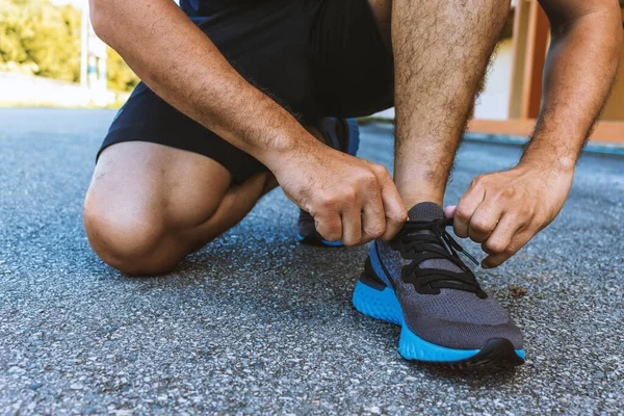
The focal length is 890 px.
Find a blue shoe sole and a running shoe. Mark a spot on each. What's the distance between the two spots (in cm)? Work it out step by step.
Blue shoe sole: at (430, 349), depth ~ 106.9 cm
Running shoe: at (436, 297), depth ~ 111.5 cm
Difference in the image plane ~ 6.0 cm
Depth difference = 111.5 - 106.9 = 4.6 cm
Total distance = sqrt(difference in the image plane**2 + depth difference**2) = sqrt(6.0**2 + 4.6**2) = 7.6 cm
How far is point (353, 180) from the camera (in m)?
1.122
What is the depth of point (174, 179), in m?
1.432
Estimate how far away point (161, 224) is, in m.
1.391
